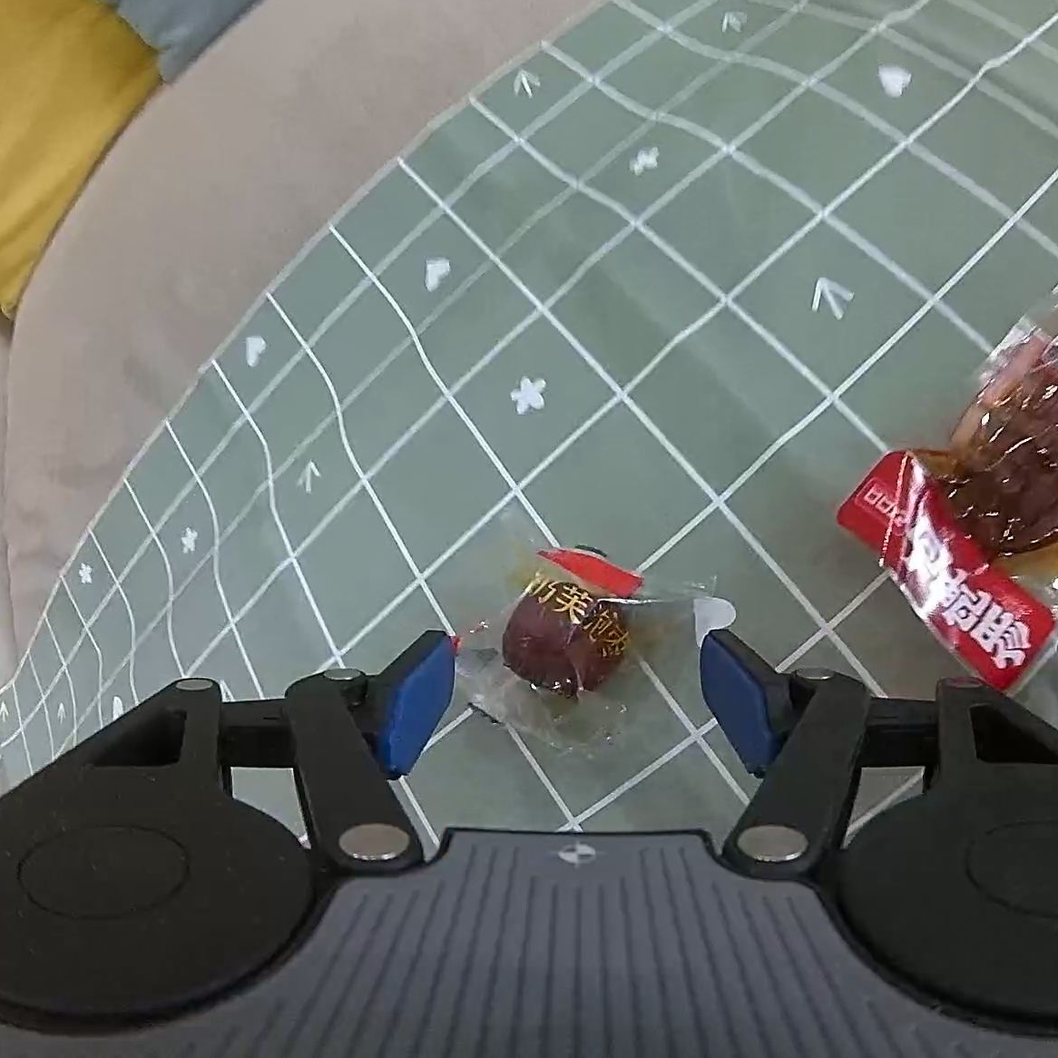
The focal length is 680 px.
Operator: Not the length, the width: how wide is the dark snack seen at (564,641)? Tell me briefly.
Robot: Approximately 0.032 m.
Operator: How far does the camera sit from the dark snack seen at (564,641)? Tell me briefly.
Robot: The depth is 0.176 m.
